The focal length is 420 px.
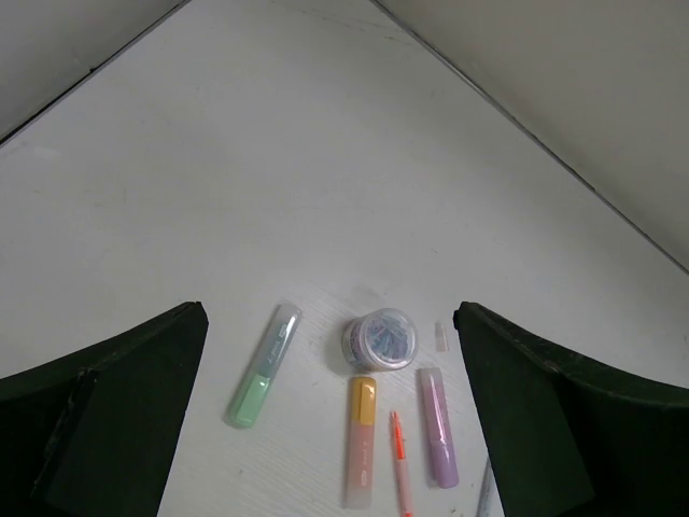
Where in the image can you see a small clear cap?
[439,335]

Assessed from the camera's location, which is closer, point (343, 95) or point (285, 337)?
point (285, 337)

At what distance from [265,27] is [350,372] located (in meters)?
0.416

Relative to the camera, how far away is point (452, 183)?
21.60 inches

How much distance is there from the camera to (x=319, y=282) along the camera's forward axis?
43.9cm

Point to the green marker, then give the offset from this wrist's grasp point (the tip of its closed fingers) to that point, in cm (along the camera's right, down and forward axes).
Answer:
(264, 366), offset (-7.0, 7.6, 23.1)

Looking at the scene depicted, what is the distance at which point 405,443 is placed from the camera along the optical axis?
16.76 inches

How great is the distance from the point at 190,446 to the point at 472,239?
0.390 metres

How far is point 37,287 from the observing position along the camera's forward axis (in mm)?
343

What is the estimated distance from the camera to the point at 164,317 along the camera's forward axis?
12.4cm

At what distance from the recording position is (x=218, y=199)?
42.2 centimetres

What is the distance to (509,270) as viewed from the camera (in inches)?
21.42

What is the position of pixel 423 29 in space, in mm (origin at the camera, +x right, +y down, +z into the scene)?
(112, -345, 613)

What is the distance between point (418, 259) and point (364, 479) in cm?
24.1

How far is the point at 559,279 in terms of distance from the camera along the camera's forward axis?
0.574 m

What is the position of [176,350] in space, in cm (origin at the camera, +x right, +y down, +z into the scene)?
(-5.1, 2.5, 12.4)

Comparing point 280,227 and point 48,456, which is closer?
point 48,456

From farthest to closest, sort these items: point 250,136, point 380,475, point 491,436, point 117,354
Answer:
point 250,136, point 380,475, point 491,436, point 117,354

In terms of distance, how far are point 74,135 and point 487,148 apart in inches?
19.61
